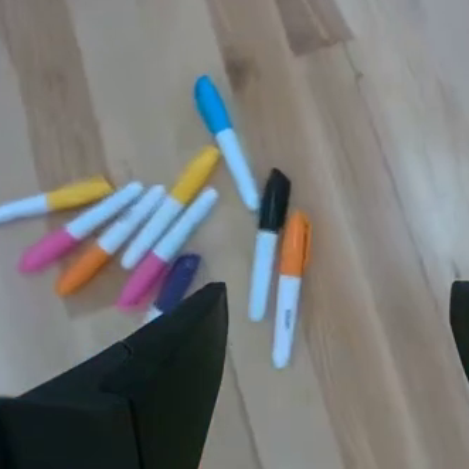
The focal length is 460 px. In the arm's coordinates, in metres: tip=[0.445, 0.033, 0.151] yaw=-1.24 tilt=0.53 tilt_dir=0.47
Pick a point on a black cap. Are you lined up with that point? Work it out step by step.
Black cap: at (275, 196)
Where the gripper would land: (335, 293)
Gap right in the picture ≈ -0.034 m
Gap up in the picture ≈ 0.055 m
Picture right, in the arm's axes = (cos(yaw), sin(yaw)) = (cos(-1.24), sin(-1.24)) = (0.325, -0.946)
Picture up, in the arm's axes = (-sin(yaw), cos(yaw)) = (0.946, 0.325)
Move = gap right * picture right + gap up * picture up = -0.034 * (0.325, -0.946) + 0.055 * (0.946, 0.325) = (0.041, 0.050) m
New position = tip + move = (0.445, 0.033) + (0.041, 0.050) = (0.486, 0.083) m
Length of the move = sqrt(0.041^2 + 0.050^2) = 0.065 m
Lined up (within 0.02 m)? 0.065 >= 0.02, so no
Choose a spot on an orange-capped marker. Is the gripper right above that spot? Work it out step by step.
Orange-capped marker: at (298, 234)
Where the gripper would land: (335, 293)
Gap right in the picture ≈ -0.022 m
Gap up in the picture ≈ 0.033 m
Picture right, in the arm's axes = (cos(yaw), sin(yaw)) = (cos(-1.24), sin(-1.24)) = (0.325, -0.946)
Picture up, in the arm's axes = (-sin(yaw), cos(yaw)) = (0.946, 0.325)
Move = gap right * picture right + gap up * picture up = -0.022 * (0.325, -0.946) + 0.033 * (0.946, 0.325) = (0.024, 0.032) m
New position = tip + move = (0.445, 0.033) + (0.024, 0.032) = (0.469, 0.065) m
Length of the move = sqrt(0.024^2 + 0.032^2) = 0.040 m
Lined up (within 0.02 m)? 0.040 >= 0.02, so no
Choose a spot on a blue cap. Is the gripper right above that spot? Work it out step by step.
Blue cap: at (210, 102)
Where the gripper would land: (335, 293)
Gap right in the picture ≈ -0.074 m
Gap up in the picture ≈ 0.112 m
Picture right, in the arm's axes = (cos(yaw), sin(yaw)) = (cos(-1.24), sin(-1.24)) = (0.325, -0.946)
Picture up, in the arm's axes = (-sin(yaw), cos(yaw)) = (0.946, 0.325)
Move = gap right * picture right + gap up * picture up = -0.074 * (0.325, -0.946) + 0.112 * (0.946, 0.325) = (0.082, 0.106) m
New position = tip + move = (0.445, 0.033) + (0.082, 0.106) = (0.527, 0.139) m
Length of the move = sqrt(0.082^2 + 0.106^2) = 0.134 m
Lined up (within 0.02 m)? 0.134 >= 0.02, so no
